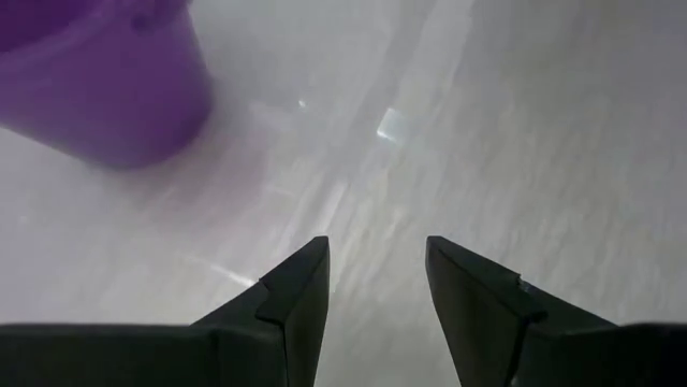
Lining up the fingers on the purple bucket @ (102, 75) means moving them 0.116 m to the left and 0.054 m up.
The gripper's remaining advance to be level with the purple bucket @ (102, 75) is 0.061 m.
